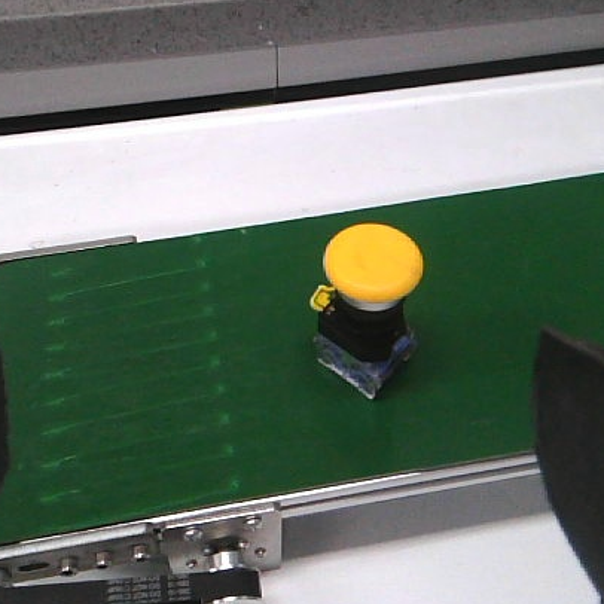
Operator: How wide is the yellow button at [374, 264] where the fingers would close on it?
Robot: About 1.5 inches.
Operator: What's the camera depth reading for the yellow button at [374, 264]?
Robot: About 11.4 inches.
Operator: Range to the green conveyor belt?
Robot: Roughly 12.9 inches from the viewpoint.
